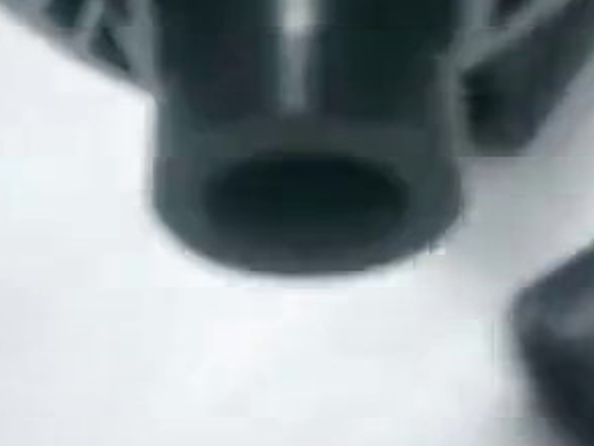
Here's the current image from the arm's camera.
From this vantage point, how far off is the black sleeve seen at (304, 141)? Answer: 79 mm
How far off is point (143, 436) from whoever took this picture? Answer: 202 mm
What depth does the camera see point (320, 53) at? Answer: 78 mm
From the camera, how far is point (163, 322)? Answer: 188 mm
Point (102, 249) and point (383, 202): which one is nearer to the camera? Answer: Point (383, 202)
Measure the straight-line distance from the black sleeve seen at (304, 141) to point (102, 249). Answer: 110 mm
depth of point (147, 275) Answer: 183 mm
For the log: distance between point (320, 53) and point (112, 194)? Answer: 105 mm
